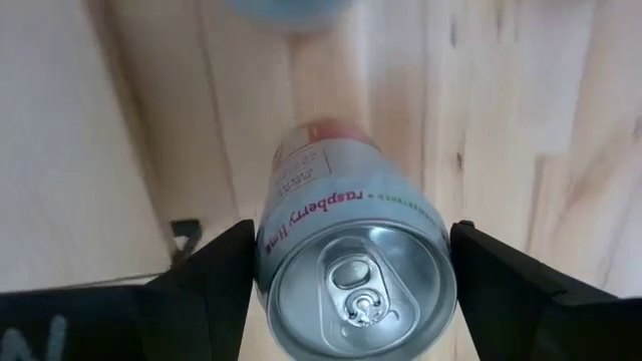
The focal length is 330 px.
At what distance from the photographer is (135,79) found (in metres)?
0.179

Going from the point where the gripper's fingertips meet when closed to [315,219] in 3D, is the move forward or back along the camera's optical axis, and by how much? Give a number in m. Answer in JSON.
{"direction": "back", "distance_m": 0.020}

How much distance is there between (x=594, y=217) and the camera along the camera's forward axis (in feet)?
0.771

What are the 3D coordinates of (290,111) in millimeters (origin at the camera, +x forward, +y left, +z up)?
(192, 21, 42)

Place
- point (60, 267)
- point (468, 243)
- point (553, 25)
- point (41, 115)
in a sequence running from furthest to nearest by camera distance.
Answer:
point (553, 25) > point (60, 267) > point (41, 115) > point (468, 243)

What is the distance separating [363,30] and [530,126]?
12.4 centimetres

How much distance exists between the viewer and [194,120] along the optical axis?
0.189 metres

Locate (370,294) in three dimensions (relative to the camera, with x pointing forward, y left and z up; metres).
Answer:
(0.094, -0.013, -0.033)

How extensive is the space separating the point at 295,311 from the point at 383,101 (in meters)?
0.139

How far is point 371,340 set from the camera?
0.314 ft

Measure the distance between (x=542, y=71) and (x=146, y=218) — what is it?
0.786 feet

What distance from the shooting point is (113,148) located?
0.146m

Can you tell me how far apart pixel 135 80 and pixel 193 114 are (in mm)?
35

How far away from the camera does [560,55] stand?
0.192 m

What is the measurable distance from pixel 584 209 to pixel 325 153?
22.2cm

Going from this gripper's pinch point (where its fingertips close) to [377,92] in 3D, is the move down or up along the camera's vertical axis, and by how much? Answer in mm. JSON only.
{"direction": "up", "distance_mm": 71}

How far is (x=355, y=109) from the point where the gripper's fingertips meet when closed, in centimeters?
10.5

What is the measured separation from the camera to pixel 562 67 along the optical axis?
195mm

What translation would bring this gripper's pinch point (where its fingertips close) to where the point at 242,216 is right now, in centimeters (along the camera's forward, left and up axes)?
(10.3, 6.6, -0.4)

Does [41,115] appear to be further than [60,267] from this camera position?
No

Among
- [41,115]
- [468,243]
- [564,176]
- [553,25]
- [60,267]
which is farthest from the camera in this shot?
[564,176]

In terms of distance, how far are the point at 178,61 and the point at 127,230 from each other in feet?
0.309

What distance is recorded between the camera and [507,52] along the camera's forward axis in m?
0.189

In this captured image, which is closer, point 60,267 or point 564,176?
point 60,267

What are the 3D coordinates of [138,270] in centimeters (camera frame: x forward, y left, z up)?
(17.0, 9.9, -4.7)

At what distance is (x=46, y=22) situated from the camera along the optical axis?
12.7 cm

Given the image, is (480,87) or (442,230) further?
(480,87)
